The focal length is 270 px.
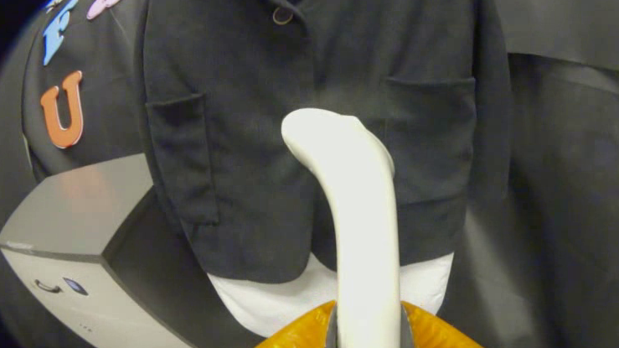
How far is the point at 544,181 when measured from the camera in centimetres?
40.6

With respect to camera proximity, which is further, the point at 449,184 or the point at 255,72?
the point at 449,184

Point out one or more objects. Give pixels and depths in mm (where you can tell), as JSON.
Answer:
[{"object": "white shirt", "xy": [287, 297], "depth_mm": 309}, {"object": "dark jacket", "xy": [333, 57], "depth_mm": 227}, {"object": "grey box-like machine", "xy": [82, 242]}, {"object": "white garment steamer", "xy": [354, 225]}]

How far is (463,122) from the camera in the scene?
9.13 inches

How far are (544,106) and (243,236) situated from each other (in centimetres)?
57.9

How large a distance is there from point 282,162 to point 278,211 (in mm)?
58

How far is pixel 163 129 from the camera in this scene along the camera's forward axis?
9.88 inches

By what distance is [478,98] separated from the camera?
0.832ft

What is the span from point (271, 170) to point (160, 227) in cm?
20.2

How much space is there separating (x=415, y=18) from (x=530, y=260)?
2.255ft

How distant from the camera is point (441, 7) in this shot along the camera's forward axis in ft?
0.647

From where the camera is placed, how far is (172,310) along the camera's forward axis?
0.284 m

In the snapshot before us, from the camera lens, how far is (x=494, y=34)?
22.1 centimetres

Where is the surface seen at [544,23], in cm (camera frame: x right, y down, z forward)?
(40.0, -35.4, 27.5)

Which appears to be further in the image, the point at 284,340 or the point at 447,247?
the point at 447,247

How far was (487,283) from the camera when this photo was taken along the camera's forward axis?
2.260 feet

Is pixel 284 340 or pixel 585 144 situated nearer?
pixel 284 340

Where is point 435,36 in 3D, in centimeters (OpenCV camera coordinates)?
(11.1, -16.0, 21.1)
